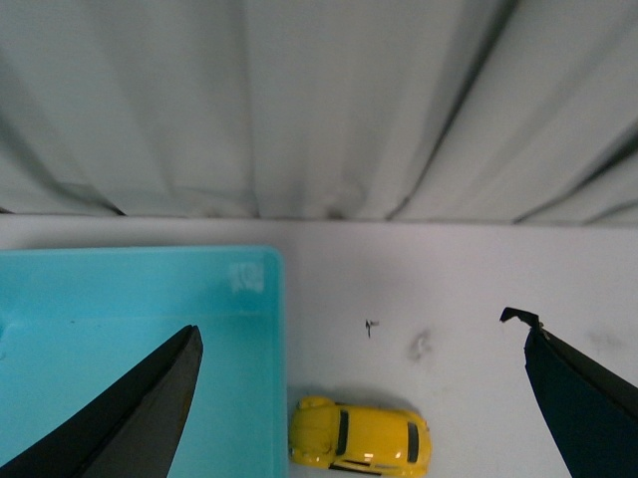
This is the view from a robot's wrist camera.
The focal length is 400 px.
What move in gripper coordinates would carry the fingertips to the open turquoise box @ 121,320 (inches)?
Left 7 in, down 6 in and forward 7 in
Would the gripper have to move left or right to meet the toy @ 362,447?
Right
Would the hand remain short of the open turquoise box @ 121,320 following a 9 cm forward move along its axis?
Yes
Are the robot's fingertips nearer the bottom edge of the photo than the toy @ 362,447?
No
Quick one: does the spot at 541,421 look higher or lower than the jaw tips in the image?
Lower
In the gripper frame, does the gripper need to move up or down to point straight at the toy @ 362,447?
Down
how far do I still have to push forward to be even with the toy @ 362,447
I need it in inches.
3 in
